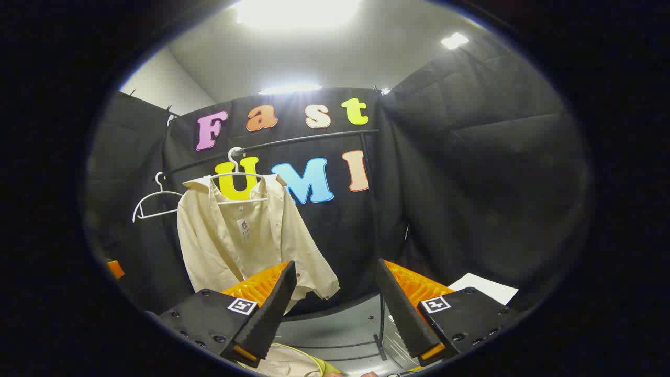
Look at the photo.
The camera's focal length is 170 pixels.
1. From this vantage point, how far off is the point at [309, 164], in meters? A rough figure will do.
roughly 1.01 m
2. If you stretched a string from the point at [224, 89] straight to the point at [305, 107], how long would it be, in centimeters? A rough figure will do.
roughly 180 cm
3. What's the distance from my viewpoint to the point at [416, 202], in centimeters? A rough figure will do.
roughly 92 cm
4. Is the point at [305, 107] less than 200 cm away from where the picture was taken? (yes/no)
yes
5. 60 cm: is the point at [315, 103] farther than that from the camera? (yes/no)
yes
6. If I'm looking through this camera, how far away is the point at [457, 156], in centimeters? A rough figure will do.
roughly 57 cm
